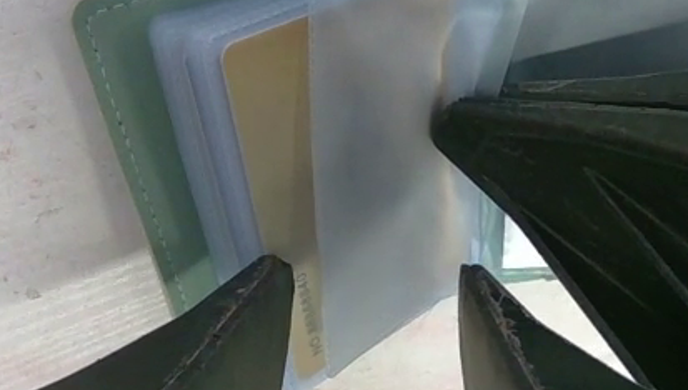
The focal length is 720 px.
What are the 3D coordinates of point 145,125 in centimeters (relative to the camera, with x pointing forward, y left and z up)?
(14.9, 4.0, 1.4)

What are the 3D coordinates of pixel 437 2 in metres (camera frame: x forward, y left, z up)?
(0.148, -0.020, 0.040)

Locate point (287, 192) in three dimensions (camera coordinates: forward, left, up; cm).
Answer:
(14.7, 1.1, 0.1)

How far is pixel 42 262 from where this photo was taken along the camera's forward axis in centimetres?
15.6

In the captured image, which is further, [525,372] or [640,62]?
[640,62]

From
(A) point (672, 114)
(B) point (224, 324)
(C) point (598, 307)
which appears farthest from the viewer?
(C) point (598, 307)

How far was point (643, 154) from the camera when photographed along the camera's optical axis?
13.0cm

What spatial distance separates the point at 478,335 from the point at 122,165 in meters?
0.085

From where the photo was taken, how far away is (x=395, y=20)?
14.4 centimetres

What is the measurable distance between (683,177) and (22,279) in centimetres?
13.4

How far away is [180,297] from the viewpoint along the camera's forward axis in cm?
17.4

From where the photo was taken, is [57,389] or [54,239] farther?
[54,239]

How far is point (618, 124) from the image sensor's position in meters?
0.135

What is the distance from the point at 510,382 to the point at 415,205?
0.090m

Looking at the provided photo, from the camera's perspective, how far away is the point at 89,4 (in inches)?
5.26

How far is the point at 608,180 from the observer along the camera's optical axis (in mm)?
141

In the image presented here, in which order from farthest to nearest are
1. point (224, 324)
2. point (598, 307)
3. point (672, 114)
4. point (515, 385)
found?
1. point (598, 307)
2. point (672, 114)
3. point (224, 324)
4. point (515, 385)

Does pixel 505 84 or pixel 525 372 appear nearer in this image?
pixel 525 372

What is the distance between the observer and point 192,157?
0.481ft

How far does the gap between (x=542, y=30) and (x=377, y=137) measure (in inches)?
1.86

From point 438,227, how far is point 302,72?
2.43 inches

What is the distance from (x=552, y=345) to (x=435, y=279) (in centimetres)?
9.3

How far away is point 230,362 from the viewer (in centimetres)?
10.0
